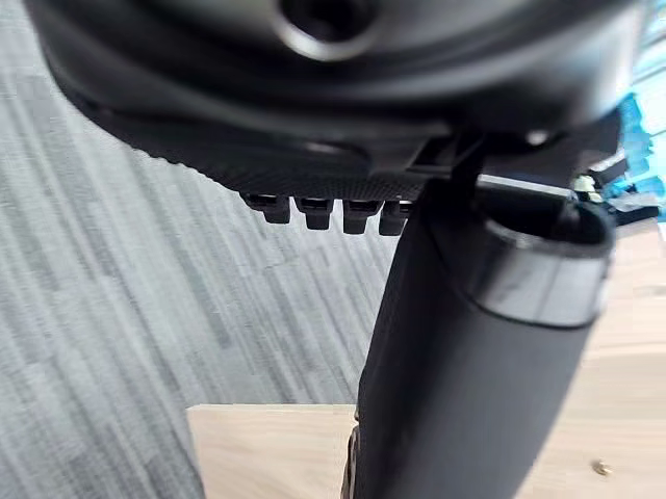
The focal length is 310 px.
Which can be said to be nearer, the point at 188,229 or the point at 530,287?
the point at 530,287

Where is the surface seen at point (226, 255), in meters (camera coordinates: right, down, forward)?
(-0.290, -0.029, 0.750)

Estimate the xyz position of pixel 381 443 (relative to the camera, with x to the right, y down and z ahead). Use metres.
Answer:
(0.007, 0.036, 0.063)

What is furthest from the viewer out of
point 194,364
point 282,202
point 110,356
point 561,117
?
point 194,364

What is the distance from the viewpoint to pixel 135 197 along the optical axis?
64.3 centimetres

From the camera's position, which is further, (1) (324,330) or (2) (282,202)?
(1) (324,330)

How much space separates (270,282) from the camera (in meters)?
0.817

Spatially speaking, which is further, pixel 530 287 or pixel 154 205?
pixel 154 205

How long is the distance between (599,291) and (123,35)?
7.3cm

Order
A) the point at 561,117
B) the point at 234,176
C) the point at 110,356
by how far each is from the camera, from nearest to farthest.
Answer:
the point at 561,117 → the point at 234,176 → the point at 110,356

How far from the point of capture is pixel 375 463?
0.216 feet

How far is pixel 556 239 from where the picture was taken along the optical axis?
0.165 feet

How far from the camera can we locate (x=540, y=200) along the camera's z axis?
1.92 inches

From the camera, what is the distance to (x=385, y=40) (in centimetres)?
3.7

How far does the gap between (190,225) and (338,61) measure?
76.1 centimetres

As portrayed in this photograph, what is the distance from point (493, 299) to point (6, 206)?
0.742 meters

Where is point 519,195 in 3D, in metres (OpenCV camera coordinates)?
(0.028, -0.011, 0.049)

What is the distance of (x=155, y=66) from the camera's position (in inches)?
1.62

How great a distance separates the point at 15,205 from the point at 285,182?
0.700m

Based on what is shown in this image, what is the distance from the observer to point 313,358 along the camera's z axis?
0.853 meters

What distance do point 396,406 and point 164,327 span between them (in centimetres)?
67.1

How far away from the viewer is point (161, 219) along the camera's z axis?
2.193 ft

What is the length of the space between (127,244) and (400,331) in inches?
27.83
